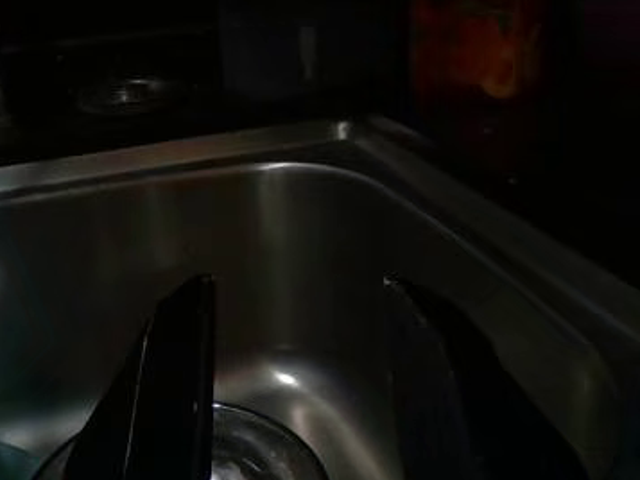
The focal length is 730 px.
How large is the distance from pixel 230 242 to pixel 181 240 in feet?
0.118

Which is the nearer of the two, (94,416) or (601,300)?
(94,416)

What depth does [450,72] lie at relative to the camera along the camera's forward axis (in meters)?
0.528

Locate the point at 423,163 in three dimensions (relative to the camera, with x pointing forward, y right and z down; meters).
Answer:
(0.465, 0.064, -0.049)

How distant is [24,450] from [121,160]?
0.721 feet

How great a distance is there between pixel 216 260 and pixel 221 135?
0.306ft

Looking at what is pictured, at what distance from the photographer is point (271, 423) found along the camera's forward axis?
463 mm

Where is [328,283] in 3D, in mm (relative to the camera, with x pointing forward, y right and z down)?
(534, 6, 31)

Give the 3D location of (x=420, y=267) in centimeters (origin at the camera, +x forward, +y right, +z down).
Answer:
(43.7, 5.8, 1.5)

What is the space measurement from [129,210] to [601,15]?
0.339 m

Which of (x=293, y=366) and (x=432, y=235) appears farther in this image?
(x=293, y=366)

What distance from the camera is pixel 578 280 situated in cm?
33.5

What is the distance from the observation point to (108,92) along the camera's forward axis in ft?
1.806

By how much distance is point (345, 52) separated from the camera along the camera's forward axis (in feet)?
1.851

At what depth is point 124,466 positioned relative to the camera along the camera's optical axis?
2.82 inches

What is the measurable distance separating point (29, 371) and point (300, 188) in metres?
0.239

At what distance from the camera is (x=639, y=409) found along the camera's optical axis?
11.31 inches

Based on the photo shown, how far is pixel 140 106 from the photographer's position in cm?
53.9

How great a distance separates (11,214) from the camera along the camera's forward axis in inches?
18.82

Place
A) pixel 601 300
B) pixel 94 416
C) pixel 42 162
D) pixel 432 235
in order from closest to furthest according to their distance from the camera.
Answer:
pixel 94 416
pixel 601 300
pixel 432 235
pixel 42 162

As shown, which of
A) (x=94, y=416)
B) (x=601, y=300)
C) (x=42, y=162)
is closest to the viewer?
(x=94, y=416)

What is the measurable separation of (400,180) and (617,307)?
19.1cm
